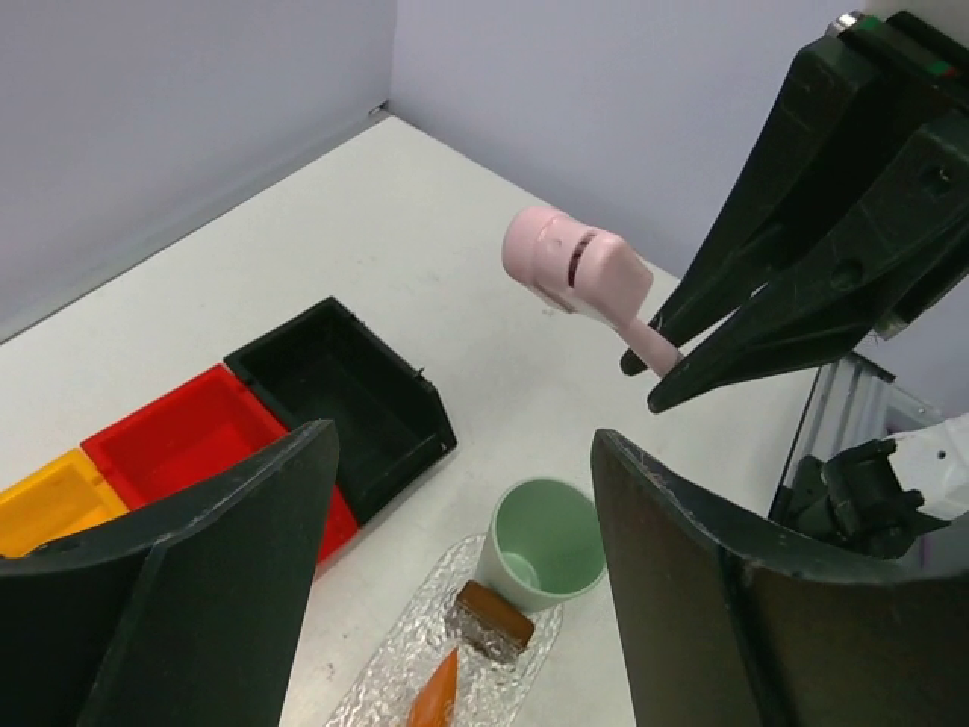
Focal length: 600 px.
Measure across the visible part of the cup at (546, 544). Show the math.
Actual size: about 9.3 cm
Endpoints: (507, 600), (582, 493)
Size in pixels = sqrt((582 - 507)^2 + (600 - 493)^2) = 131 px
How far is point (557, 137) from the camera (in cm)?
82.4
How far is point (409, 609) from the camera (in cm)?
49.0
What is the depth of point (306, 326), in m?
0.553
